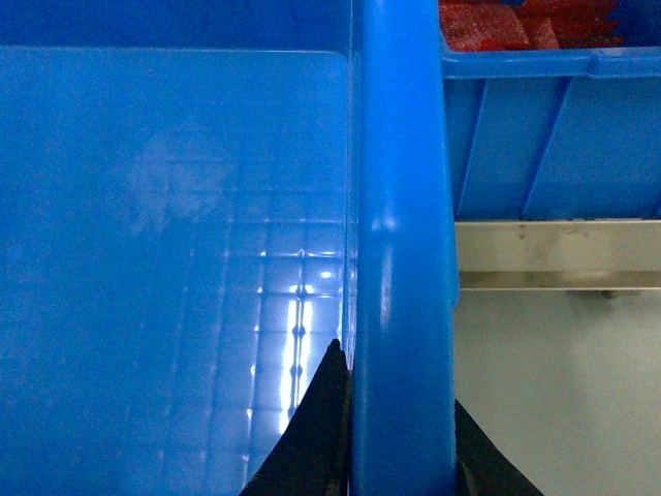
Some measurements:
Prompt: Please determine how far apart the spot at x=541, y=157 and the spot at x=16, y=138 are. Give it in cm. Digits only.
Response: 41.5

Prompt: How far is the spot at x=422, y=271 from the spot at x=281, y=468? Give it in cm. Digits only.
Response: 3.8

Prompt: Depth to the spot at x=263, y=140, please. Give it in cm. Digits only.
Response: 26.7

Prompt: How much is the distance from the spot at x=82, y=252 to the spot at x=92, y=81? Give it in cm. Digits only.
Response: 12.4

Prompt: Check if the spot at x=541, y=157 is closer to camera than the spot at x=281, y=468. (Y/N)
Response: N

